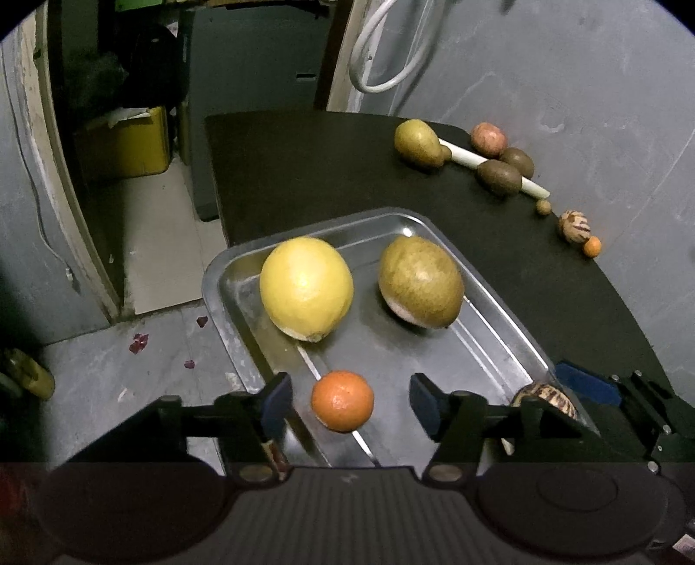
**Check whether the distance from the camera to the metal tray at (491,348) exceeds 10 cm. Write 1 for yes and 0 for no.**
1

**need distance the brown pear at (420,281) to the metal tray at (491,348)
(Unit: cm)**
roughly 9.4 cm

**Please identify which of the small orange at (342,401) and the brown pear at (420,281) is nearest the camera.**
the small orange

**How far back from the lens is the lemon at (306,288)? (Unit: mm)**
roughly 170 mm

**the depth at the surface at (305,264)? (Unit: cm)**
roughly 17.3 cm

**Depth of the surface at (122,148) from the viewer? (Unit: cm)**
roughly 109.8 cm

